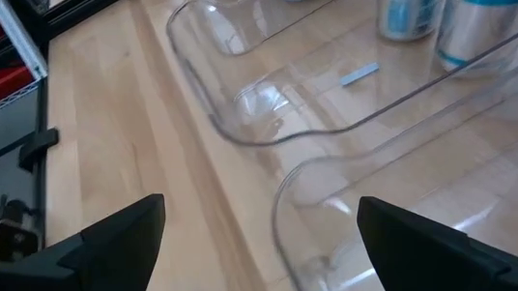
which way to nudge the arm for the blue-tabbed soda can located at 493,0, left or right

Right, that's it.

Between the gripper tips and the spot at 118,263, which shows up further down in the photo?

In the photo, the spot at 118,263 appears further down.

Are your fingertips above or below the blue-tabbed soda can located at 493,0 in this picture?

In the picture, the fingertips are below the blue-tabbed soda can located at 493,0.

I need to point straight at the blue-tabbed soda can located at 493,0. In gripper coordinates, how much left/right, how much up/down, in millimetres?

It's 152 millimetres to the right and 75 millimetres up in the gripper's frame.

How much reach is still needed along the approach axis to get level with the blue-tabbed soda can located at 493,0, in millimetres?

120 millimetres in the pointing direction.

